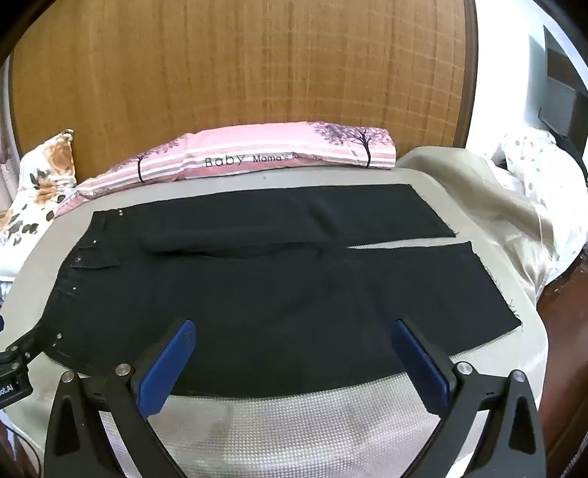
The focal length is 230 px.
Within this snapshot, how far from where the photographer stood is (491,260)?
31.3cm

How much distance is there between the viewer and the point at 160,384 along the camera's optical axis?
0.211 feet

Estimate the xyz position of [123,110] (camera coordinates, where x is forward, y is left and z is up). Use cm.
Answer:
(51.1, 55.1, 43.1)

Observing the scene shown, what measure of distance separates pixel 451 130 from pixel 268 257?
0.752 m

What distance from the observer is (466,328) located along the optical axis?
0.727 feet

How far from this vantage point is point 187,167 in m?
0.497

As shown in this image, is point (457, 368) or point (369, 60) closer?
point (457, 368)

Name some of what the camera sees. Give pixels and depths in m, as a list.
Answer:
- bed cover [295, 429]: 0.152 m
- beige blanket [482, 200]: 0.511 m

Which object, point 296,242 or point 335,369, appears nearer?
point 335,369

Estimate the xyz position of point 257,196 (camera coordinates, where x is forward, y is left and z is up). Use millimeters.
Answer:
(448, 72, 83)

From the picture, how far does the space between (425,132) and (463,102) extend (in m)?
0.200

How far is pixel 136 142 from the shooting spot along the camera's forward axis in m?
0.596

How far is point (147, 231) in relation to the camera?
370 mm

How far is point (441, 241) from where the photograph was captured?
0.353 metres

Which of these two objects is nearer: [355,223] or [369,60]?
[355,223]

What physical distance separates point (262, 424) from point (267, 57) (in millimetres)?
755

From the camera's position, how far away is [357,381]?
18.8 centimetres

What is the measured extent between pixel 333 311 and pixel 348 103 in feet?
2.014
